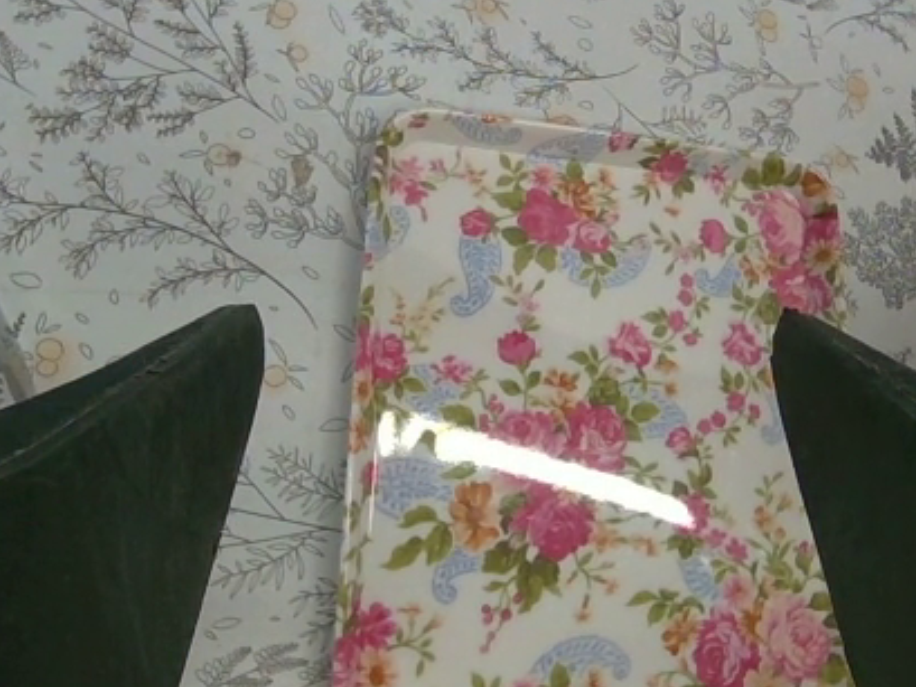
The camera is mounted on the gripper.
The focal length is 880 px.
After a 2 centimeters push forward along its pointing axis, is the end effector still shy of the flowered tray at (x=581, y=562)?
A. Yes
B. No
A.
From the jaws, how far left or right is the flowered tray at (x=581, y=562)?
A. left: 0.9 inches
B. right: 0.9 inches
B.
